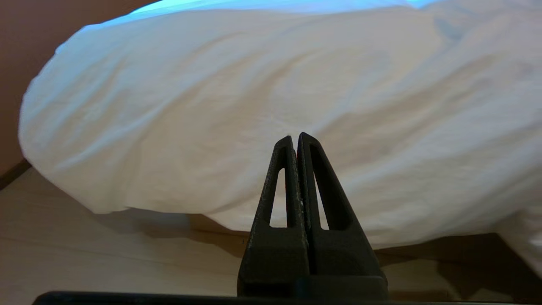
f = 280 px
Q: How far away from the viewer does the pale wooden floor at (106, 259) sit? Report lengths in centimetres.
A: roughly 84.5 centimetres
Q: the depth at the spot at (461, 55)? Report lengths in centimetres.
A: roughly 42.9 centimetres
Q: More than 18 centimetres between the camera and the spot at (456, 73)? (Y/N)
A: Y
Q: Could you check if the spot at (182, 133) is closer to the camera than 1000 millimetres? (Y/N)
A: Y
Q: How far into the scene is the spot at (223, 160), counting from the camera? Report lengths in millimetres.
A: roughly 498 millimetres
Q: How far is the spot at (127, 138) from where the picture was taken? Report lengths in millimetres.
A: roughly 516 millimetres
